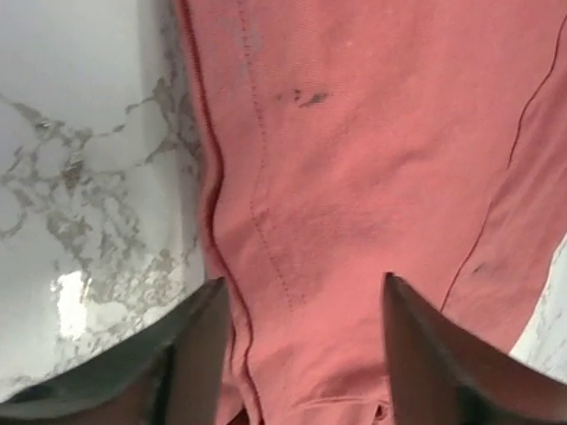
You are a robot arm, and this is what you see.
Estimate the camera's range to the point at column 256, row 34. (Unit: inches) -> About 5.7 in.
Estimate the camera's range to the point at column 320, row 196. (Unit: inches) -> About 7.1 in.
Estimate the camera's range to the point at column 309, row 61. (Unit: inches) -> About 6.2 in.
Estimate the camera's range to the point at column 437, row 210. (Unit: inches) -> About 8.8 in.
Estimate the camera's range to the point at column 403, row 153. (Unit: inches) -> About 7.7 in.
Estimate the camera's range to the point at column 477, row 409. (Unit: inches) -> About 2.5 in.
